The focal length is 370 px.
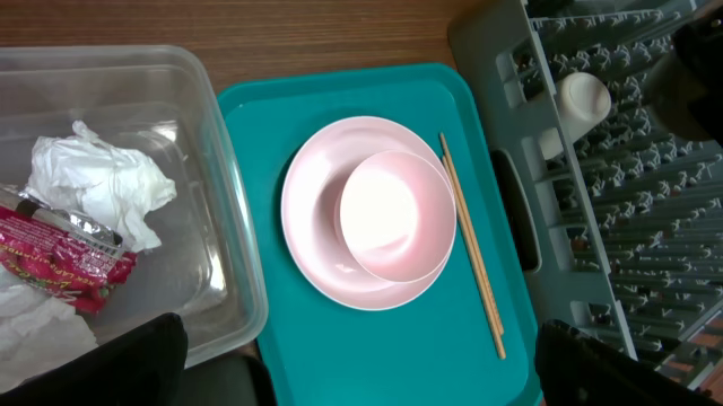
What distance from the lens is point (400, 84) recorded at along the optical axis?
16.04 inches

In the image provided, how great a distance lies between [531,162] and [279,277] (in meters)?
0.292

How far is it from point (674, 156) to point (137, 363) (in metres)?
0.747

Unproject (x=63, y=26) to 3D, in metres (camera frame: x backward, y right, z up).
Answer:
(-0.288, -0.237, 0.141)

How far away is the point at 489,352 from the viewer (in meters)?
0.411

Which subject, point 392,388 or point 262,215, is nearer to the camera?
point 262,215

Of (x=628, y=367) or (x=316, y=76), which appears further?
(x=316, y=76)

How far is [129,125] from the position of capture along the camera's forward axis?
288 millimetres

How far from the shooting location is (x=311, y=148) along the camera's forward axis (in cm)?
33.7

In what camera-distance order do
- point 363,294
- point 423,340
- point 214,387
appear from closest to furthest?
point 214,387 → point 363,294 → point 423,340

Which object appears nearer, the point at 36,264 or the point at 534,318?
the point at 36,264

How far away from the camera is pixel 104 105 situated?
0.260 metres

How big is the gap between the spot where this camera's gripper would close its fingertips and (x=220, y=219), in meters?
0.231

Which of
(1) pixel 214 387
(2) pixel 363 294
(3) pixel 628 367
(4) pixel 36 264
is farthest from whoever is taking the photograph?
(2) pixel 363 294

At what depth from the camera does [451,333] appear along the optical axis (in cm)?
39.3

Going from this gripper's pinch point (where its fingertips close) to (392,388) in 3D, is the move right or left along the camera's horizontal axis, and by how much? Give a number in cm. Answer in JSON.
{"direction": "right", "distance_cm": 3.0}

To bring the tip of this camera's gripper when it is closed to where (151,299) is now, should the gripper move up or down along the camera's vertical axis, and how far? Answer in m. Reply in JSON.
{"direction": "down", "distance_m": 0.041}

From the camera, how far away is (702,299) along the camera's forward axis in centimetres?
47.6

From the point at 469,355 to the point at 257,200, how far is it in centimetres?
28.0

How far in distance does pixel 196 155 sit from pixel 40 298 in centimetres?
14.3

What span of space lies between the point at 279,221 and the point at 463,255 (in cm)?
20.9

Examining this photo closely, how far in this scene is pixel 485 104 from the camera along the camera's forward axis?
1.414 ft

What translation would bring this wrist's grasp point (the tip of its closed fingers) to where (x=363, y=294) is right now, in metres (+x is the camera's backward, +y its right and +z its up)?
(-0.249, 0.001, -0.052)

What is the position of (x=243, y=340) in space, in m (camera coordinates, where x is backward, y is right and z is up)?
(-0.216, -0.070, -0.081)

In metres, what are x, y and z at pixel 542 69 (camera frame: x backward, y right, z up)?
(-0.367, 0.181, 0.136)

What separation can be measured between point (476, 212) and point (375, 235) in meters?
0.138

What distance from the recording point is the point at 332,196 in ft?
1.158
